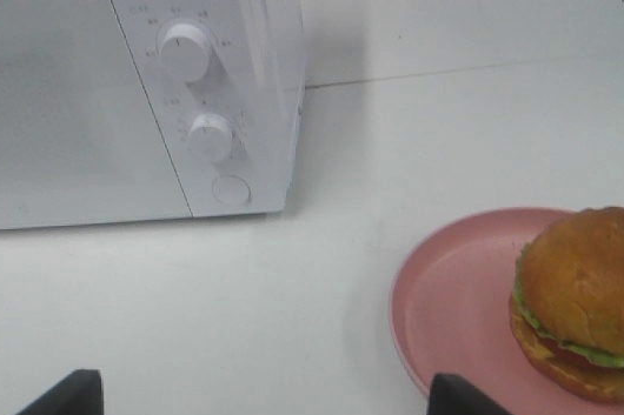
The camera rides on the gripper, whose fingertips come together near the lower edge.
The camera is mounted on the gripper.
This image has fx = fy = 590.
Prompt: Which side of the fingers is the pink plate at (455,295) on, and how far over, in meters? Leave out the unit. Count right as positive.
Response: 0.151

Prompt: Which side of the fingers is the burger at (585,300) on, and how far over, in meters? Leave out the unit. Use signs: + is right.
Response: 0.190

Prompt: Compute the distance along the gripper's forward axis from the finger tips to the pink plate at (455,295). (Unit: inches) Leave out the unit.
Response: 12.3

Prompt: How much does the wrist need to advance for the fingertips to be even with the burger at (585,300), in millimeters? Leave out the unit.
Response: 210

